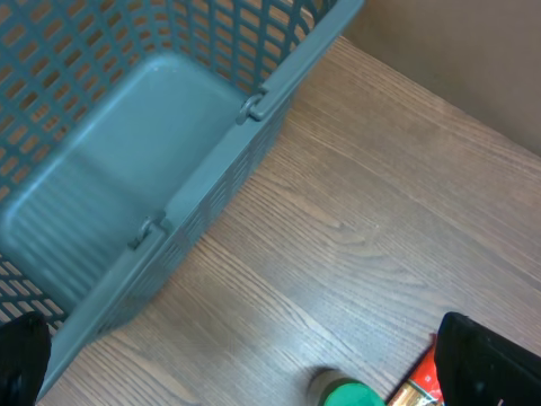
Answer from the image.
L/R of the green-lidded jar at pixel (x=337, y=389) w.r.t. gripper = Right.
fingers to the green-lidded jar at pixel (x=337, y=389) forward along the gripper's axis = 16.9 centimetres.
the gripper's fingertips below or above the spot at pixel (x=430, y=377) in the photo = Above.
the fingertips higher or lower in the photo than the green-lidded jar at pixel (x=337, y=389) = Higher.
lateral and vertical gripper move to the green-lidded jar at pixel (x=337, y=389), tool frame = Right 9.8 centimetres, down 24.6 centimetres.
